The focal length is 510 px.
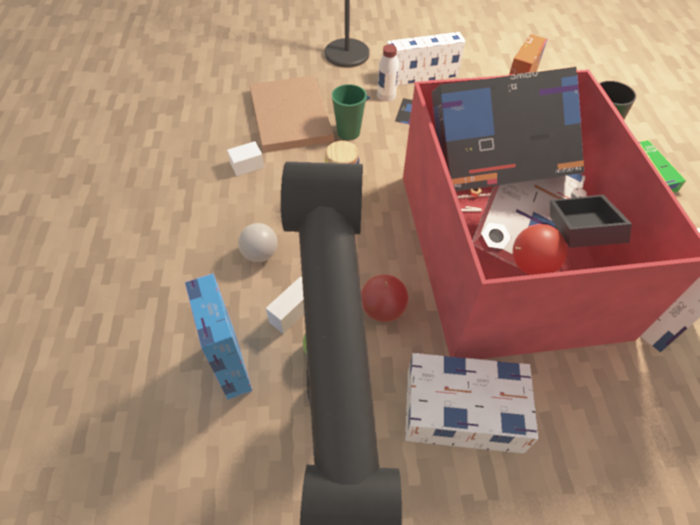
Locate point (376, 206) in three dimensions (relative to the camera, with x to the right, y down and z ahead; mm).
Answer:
(51, -106, 977)

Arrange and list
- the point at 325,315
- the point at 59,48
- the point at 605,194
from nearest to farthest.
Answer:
1. the point at 325,315
2. the point at 605,194
3. the point at 59,48

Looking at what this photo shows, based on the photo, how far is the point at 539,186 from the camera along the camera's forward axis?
0.84 metres

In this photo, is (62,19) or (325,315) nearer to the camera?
(325,315)

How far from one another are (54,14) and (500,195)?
128.6 cm

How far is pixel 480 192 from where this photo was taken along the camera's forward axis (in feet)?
3.22

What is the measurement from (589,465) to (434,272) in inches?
13.79

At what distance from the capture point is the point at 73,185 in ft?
3.29

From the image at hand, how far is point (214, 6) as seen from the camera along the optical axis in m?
1.40

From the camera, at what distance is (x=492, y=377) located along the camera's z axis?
2.319 feet

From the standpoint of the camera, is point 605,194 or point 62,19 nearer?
point 605,194

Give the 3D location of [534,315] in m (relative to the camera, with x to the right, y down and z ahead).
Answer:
(0.250, 0.072, 0.697)

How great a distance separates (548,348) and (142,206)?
76.0 centimetres

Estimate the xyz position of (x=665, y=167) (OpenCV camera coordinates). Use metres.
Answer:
(0.614, -0.185, 1.001)

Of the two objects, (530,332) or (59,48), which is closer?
(530,332)

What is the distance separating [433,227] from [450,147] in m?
0.12

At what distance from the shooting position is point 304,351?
2.527 ft

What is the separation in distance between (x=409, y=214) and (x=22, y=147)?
812 mm

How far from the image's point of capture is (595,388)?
769 millimetres

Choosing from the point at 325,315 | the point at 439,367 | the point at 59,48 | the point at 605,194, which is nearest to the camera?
the point at 325,315

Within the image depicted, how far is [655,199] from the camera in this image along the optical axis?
730 mm

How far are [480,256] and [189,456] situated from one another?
0.56 m

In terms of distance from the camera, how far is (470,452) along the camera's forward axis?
0.71 meters
